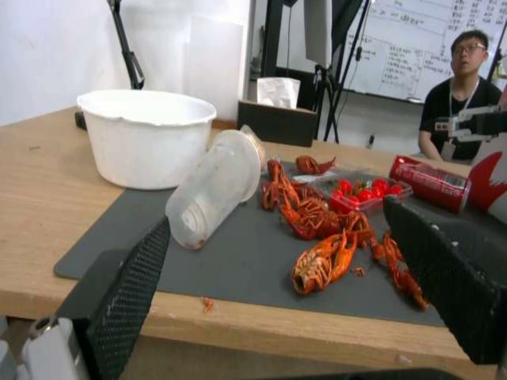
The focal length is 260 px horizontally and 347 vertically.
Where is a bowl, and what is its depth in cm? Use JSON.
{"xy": [148, 135], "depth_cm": 37.1}
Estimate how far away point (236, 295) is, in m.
0.264
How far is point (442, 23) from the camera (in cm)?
234.0
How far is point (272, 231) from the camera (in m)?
0.370
